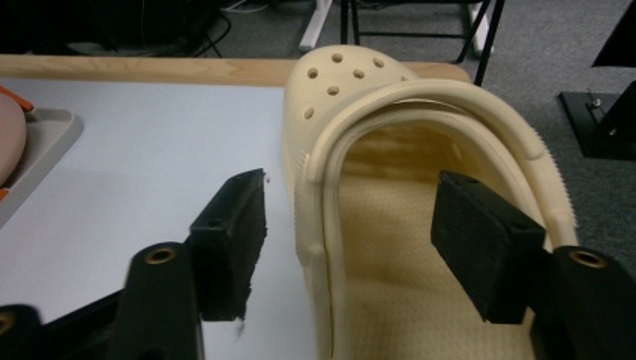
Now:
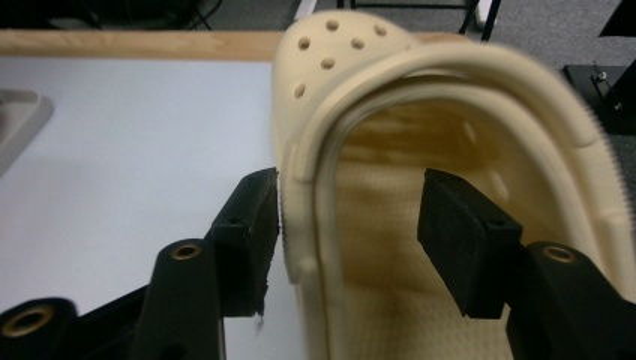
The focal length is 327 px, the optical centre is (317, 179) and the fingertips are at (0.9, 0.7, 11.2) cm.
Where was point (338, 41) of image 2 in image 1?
[342, 71]
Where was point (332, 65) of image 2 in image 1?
[337, 92]
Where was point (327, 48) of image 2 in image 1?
[333, 77]
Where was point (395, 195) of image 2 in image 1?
[393, 204]
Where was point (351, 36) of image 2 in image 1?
[353, 67]
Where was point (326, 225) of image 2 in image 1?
[331, 219]
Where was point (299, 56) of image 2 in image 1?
[308, 83]
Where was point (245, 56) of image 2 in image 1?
[257, 81]
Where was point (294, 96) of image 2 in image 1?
[304, 118]
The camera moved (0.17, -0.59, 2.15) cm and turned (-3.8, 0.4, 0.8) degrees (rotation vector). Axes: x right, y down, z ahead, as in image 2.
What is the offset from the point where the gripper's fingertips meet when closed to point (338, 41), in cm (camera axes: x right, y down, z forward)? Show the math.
In image 1: (342, 71)
Lens distortion: small
Without the rotation = (342, 71) rotated by (3.8, -0.4, -0.8) degrees = (339, 46)
Shift in y = 46 − 41 = 5 px, too small to triangulate
Estimated depth ≈ 15.6 cm
Right of the camera = (x − centre x) × depth / focal length = (338 − 317) × 15.6 / 327 = 1.0 cm
Down from the camera = (y − centre y) × depth / focal length = (41 − 179) × 15.6 / 327 = -6.6 cm
From the fingertips = (right, down, depth) − fingertips = (1.0, -6.6, 15.6) − (0.9, 0.7, 11.2) = (0.1, -7.3, 4.4) cm
Between the fingers? no
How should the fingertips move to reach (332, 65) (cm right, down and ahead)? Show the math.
In image 1: (337, 92)
Lens distortion: small
Without the rotation = (337, 92) rotated by (3.8, -0.4, -0.8) degrees = (334, 68)
Shift in y = 68 − 65 = 3 px, too small to triangulate
Estimated depth ≈ 14.8 cm
Right of the camera = (x − centre x) × depth / focal length = (332 − 317) × 14.8 / 327 = 0.7 cm
Down from the camera = (y − centre y) × depth / focal length = (65 − 179) × 14.8 / 327 = -5.2 cm
From the fingertips = (right, down, depth) − fingertips = (0.7, -5.2, 14.8) − (0.9, 0.7, 11.2) = (-0.2, -5.9, 3.6) cm
Between the fingers? no
